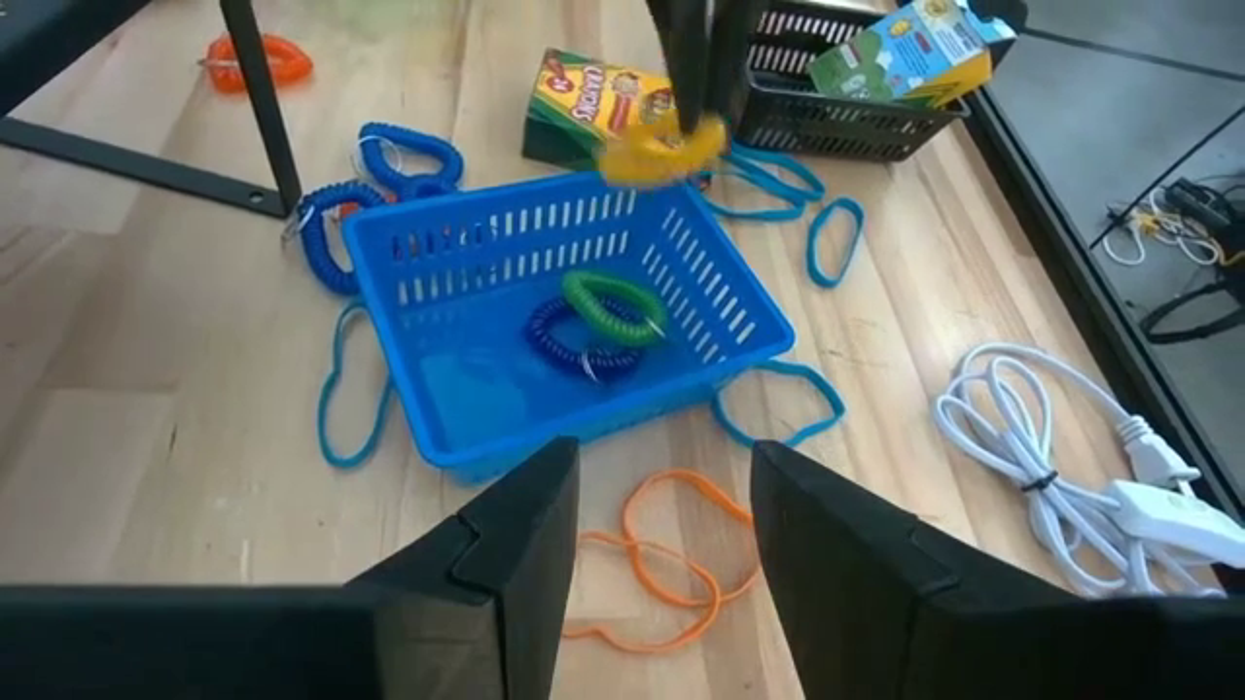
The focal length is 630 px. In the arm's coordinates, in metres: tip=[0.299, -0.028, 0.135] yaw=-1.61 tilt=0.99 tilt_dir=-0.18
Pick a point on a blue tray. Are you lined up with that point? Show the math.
Blue tray: pixel (487, 380)
Going straight down, the gripper lands at: (561, 638)
Offset right in the picture ≈ -0.038 m
Offset up in the picture ≈ 0.104 m
Picture right, in the arm's axes = (cos(yaw), sin(yaw)) = (cos(-1.61), sin(-1.61)) = (-0.039, -0.999)
Picture up, in the arm's axes = (-sin(yaw), cos(yaw)) = (0.999, -0.039)
Move = offset right × picture right + offset up × picture up = -0.038 × (-0.039, -0.999) + 0.104 × (0.999, -0.039) = (0.105, 0.034) m
Target = tip + move = (0.299, -0.028) + (0.105, 0.034) = (0.404, 0.006) m
Length of the move = √(0.105² + 0.034²) = 0.110 m
Lined up (within 0.02 m)? 0.110 ≥ 0.02, so no
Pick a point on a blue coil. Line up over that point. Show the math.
Blue coil: pixel (555, 350)
Going straight down, the gripper lands at: (561, 638)
Offset right in the picture ≈ -0.011 m
Offset up in the picture ≈ 0.117 m
Picture right, in the arm's axes = (cos(yaw), sin(yaw)) = (cos(-1.61), sin(-1.61)) = (-0.039, -0.999)
Picture up, in the arm's axes = (-sin(yaw), cos(yaw)) = (0.999, -0.039)
Move = offset right × picture right + offset up × picture up = -0.011 × (-0.039, -0.999) + 0.117 × (0.999, -0.039) = (0.117, 0.006) m
Target = tip + move = (0.299, -0.028) + (0.117, 0.006) = (0.416, -0.022) m
Length of the move = √(0.117² + 0.006²) = 0.117 m
Lined up to begin with (within 0.02 m)? 0.117 ≥ 0.02, so no
